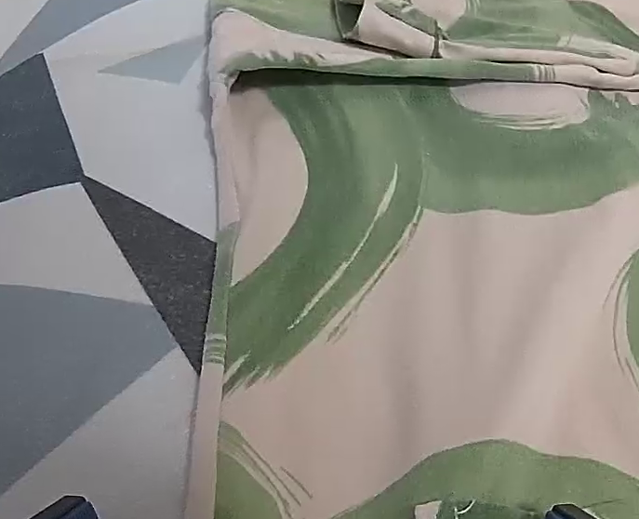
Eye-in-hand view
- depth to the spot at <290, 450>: 16.0 cm
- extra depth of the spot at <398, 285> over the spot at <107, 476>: 4.1 cm
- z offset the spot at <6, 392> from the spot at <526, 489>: 2.6 cm
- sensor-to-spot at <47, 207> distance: 23.1 cm
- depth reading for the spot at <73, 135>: 26.4 cm
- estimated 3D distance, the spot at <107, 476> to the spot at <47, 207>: 11.2 cm
